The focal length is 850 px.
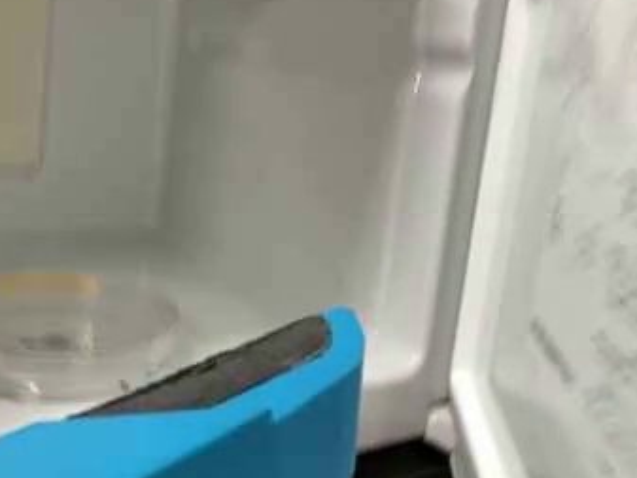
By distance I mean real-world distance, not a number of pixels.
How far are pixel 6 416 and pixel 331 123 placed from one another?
0.203 m

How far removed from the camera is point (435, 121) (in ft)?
1.228

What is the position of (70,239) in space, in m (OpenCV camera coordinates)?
(-0.154, 0.000, 0.536)

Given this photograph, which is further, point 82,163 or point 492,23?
point 82,163

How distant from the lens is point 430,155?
1.238 ft

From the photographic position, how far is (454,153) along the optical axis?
36.5 cm

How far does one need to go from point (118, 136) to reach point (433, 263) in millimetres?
246

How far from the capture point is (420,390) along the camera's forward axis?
0.374 meters

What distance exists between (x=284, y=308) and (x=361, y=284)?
0.192 ft

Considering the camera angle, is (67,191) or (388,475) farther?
(67,191)

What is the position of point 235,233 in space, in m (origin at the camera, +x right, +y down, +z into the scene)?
(-0.047, -0.003, 0.485)

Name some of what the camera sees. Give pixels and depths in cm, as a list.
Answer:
- petri dish (55, 337): 39.9 cm

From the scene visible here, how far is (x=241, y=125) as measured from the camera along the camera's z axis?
481 mm

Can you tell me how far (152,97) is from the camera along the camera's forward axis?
1.746ft

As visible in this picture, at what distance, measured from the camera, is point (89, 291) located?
1.540 ft

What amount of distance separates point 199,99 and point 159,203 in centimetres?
7.7

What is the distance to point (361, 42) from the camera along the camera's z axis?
16.20 inches
